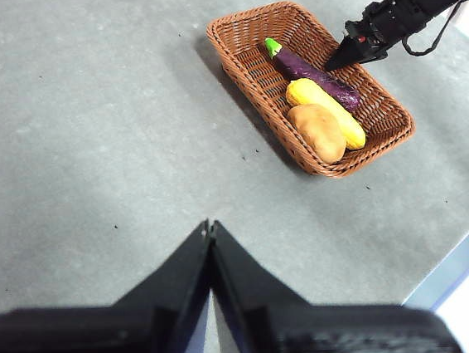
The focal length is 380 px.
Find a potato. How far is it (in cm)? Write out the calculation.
Position in the image: (316, 125)
Endpoints: (300, 105), (342, 155)
Span in the image = sqrt((342 - 300)^2 + (155 - 105)^2) = 65 px
Real span: about 8.6 cm
Depth = focal length * real span / span in the image = 380 * 8.6 / 65 = 50.3 cm
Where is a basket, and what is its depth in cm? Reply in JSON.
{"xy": [238, 35], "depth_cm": 58.6}
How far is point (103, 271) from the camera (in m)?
0.393
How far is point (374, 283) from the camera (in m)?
0.453
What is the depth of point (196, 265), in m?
0.098
